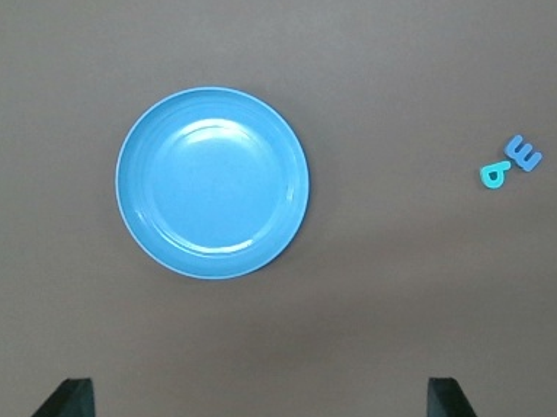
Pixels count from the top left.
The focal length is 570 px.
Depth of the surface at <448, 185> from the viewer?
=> 589 millimeters
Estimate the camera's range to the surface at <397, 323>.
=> 615 millimeters
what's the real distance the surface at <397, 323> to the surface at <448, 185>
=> 159 millimeters
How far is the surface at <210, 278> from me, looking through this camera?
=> 592 millimeters
